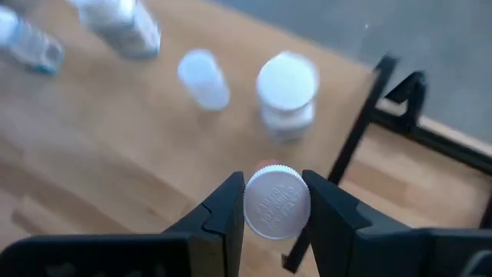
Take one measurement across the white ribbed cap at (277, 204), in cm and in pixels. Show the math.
True span ≈ 2.8 cm
Opposite edges: (277, 165), (277, 239)
Span in pixels = 239 − 165 = 74 px
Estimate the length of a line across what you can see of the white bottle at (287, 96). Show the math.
True span ≈ 3.7 cm
Opposite edges: (257, 96), (314, 96)
Span in pixels = 314 − 257 = 57 px
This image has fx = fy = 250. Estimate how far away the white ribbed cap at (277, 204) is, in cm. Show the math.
Depth = focal length × true span / span in pixels = 250 × 2.8 / 74 = 9.5 cm
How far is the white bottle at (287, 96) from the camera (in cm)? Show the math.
Depth = focal length × true span / span in pixels = 250 × 3.7 / 57 = 16.2 cm
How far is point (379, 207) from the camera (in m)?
0.356
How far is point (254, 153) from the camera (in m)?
0.237
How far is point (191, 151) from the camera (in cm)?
24.3
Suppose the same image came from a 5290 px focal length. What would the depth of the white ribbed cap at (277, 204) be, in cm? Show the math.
Depth = focal length × true span / span in pixels = 5290 × 2.8 / 74 = 200.2 cm
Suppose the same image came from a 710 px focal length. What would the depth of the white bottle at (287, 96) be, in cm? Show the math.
Depth = focal length × true span / span in pixels = 710 × 3.7 / 57 = 46.1 cm
